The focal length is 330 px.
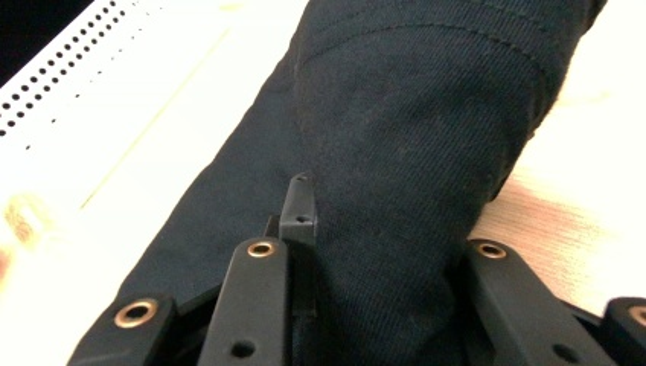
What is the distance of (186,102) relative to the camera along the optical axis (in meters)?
0.346

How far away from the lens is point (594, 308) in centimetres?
11.3

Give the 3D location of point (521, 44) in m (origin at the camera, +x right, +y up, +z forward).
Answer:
(0.035, 0.024, 0.057)

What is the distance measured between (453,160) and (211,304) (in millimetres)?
57

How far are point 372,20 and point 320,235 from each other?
0.046 m

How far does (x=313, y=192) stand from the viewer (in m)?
0.097

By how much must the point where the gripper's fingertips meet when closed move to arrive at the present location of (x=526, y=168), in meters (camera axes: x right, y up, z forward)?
(0.084, 0.013, 0.038)

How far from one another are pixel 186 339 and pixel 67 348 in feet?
0.749

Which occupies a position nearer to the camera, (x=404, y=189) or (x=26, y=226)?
(x=404, y=189)

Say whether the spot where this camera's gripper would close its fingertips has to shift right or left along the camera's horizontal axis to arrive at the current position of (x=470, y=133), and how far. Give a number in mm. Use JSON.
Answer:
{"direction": "right", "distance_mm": 18}

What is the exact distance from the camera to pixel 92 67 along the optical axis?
0.462m

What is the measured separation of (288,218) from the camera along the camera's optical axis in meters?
0.084

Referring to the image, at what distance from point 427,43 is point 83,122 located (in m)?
0.531

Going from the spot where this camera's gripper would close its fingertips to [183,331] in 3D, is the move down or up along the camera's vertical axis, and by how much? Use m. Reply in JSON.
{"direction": "down", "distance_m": 0.023}

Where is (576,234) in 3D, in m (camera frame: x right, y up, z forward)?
(0.098, -0.020, 0.127)

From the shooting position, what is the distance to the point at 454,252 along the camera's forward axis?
0.224 feet

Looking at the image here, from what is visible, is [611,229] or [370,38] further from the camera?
[611,229]

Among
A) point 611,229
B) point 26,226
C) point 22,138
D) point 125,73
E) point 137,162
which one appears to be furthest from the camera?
point 125,73

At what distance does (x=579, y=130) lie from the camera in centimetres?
14.9

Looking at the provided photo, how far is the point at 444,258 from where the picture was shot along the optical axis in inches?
2.56

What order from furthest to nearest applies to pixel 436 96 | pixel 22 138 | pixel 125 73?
1. pixel 125 73
2. pixel 22 138
3. pixel 436 96

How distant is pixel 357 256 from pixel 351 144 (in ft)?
0.073

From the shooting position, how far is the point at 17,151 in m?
0.418

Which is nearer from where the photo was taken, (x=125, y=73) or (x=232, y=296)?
(x=232, y=296)

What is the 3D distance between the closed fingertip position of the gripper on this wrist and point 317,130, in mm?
42

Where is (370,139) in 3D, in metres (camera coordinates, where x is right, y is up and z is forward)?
(0.009, 0.008, 0.064)
